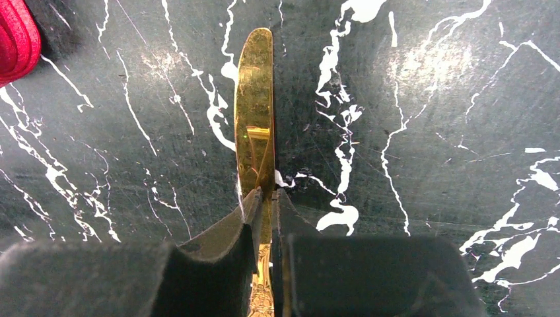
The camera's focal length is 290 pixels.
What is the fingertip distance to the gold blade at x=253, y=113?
Approx. 4.5 cm.
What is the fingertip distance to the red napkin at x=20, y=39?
Approx. 13.1 cm.
